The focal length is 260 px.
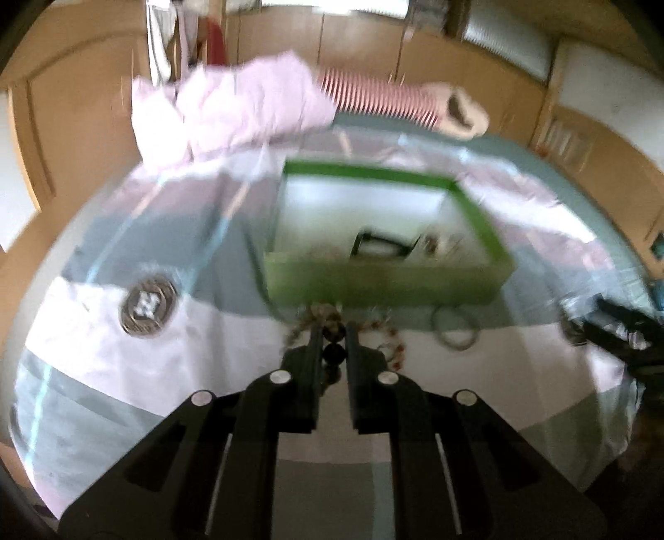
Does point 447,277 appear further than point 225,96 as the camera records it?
No

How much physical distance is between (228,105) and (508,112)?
1.52 meters

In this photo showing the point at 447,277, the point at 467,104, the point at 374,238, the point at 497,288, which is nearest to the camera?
the point at 447,277

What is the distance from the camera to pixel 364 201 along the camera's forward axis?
0.39 m

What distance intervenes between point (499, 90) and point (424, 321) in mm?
1520

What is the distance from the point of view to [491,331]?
25.5cm

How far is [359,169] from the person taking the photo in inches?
14.13

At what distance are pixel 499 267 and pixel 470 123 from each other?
93.3cm

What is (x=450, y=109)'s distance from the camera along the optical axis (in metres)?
0.83

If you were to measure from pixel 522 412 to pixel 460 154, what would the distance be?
0.72 m

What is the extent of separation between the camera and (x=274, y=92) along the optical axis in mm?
527

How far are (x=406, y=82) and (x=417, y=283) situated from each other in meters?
1.21

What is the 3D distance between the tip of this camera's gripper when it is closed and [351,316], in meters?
0.13

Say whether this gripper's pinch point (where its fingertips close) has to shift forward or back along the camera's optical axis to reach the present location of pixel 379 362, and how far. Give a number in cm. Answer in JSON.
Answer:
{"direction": "back", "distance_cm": 4.4}

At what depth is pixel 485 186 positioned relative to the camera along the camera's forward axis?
53.8cm

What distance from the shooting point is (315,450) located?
6.41 inches

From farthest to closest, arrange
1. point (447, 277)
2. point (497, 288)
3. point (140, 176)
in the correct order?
point (140, 176) > point (497, 288) > point (447, 277)

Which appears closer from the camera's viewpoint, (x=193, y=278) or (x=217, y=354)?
(x=217, y=354)

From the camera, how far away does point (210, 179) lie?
41.2 centimetres

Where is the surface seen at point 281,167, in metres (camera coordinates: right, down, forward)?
(-0.100, -0.188, 0.467)

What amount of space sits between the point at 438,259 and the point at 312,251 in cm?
16.2

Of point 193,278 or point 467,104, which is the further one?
point 467,104

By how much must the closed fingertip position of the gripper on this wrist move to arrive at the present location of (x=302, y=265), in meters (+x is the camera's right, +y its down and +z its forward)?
(-0.025, -0.034, 0.083)

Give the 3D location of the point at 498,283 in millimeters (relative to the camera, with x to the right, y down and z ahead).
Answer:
(195, 24, 254)

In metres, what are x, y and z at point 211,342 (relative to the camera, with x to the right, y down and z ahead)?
(-0.111, 0.073, 0.210)

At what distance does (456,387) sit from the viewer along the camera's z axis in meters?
0.21

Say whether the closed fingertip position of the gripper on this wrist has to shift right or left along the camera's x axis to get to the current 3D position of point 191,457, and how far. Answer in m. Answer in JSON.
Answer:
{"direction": "left", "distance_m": 0.033}
